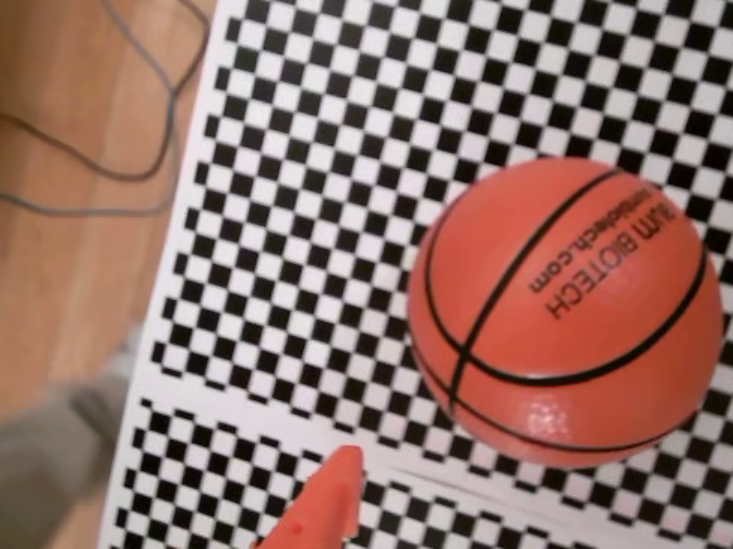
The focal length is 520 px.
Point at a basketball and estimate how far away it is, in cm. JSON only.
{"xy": [567, 302], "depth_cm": 8.0}
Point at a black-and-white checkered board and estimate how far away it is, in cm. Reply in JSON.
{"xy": [673, 6], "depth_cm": 13.1}
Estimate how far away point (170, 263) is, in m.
0.150
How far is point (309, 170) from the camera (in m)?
0.144
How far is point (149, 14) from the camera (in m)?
0.658
